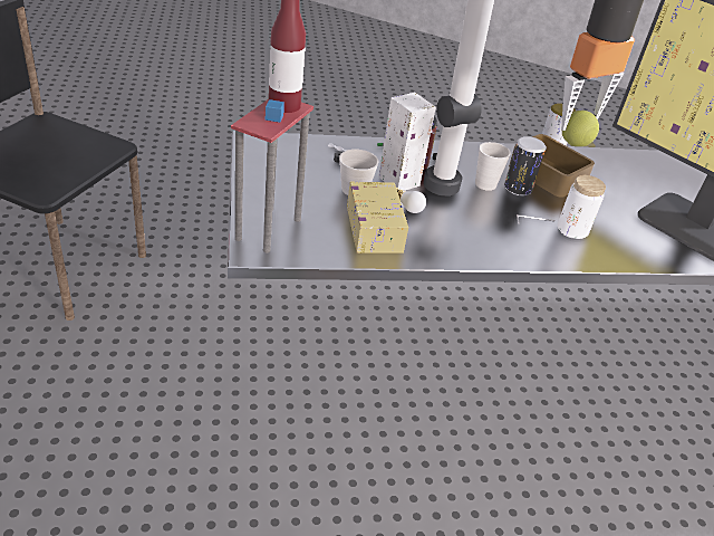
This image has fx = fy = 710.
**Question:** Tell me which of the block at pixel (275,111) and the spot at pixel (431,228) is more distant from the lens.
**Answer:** spot at pixel (431,228)

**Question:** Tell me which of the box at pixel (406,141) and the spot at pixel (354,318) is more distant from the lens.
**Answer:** spot at pixel (354,318)

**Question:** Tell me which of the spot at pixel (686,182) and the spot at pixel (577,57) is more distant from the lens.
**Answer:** spot at pixel (686,182)

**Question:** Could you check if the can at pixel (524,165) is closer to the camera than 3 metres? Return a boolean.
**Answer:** true

